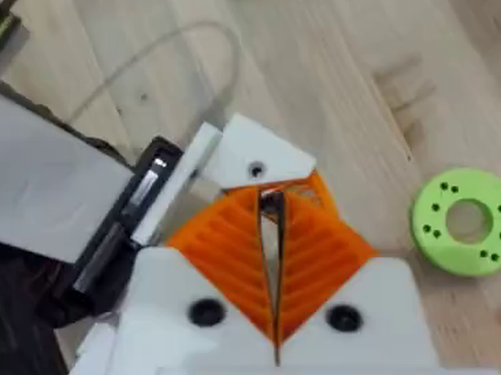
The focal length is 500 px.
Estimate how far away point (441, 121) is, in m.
0.44
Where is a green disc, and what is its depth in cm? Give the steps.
Position in the image: (478, 259)
Edges: (467, 169), (467, 275)
Apparent size = 275 - 169 = 106 px
Real size ≈ 8.8 cm
Depth = focal length × real size / apparent size = 500 × 8.8 / 106 = 41.5 cm
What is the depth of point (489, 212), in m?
0.41
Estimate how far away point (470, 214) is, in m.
0.43
